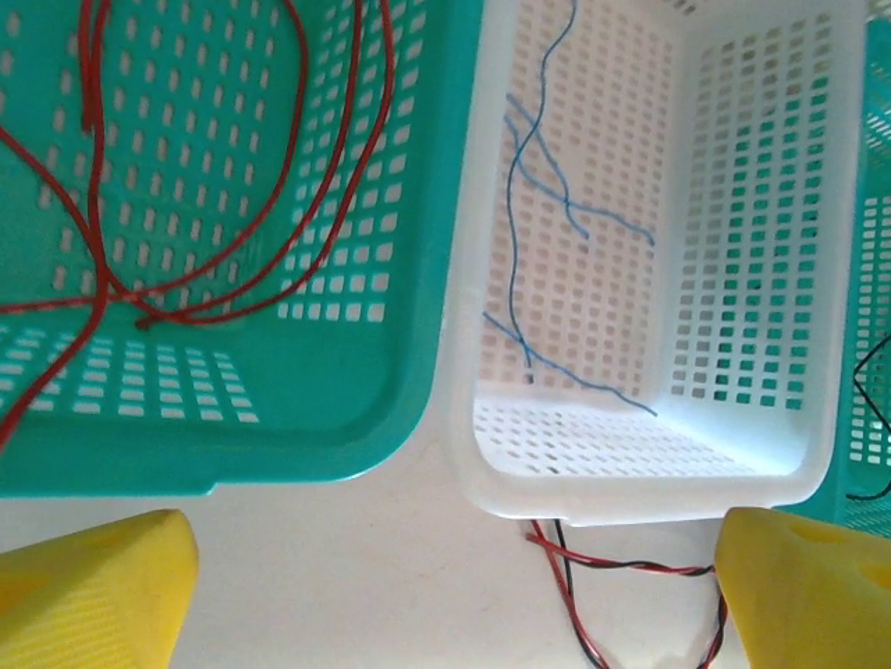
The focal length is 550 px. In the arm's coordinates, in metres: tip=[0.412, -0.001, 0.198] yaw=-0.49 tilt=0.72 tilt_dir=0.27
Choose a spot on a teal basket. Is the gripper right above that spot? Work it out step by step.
Teal basket: pixel (304, 390)
Going straight down, the gripper lands at: (314, 461)
Gap right in the image ≈ 0.007 m
Gap up in the image ≈ 0.019 m
Image right, in the arm's axes = (cos(yaw), sin(yaw)) = (cos(-0.49), sin(-0.49)) = (0.882, -0.471)
Image up, in the arm's axes = (-sin(yaw), cos(yaw)) = (0.471, 0.882)
Move = gap right × image right + gap up × image up = 0.007 × (0.882, -0.471) + 0.019 × (0.471, 0.882) = (0.015, 0.013) m
New position = tip + move = (0.412, -0.001) + (0.015, 0.013) = (0.427, 0.012) m
Distance to move = √(0.015² + 0.013²) = 0.01985 m
Lined up (within 0.02 m)? 0.01985 < 0.02, so yes
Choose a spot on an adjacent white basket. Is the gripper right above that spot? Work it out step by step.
Adjacent white basket: pixel (703, 117)
Going straight down, the gripper lands at: (314, 461)
Gap right in the image ≈ 0.304 m
Gap up in the image ≈ 0.191 m
Image right, in the arm's axes = (cos(yaw), sin(yaw)) = (cos(-0.49), sin(-0.49)) = (0.882, -0.471)
Image up, in the arm's axes = (-sin(yaw), cos(yaw)) = (0.471, 0.882)
Move = gap right × image right + gap up × image up = 0.304 × (0.882, -0.471) + 0.191 × (0.471, 0.882) = (0.358, 0.025) m
New position = tip + move = (0.412, -0.001) + (0.358, 0.025) = (0.770, 0.024) m
Distance to move = √(0.358² + 0.025²) = 0.359 m
Lined up (within 0.02 m)? 0.359 ≥ 0.02, so no
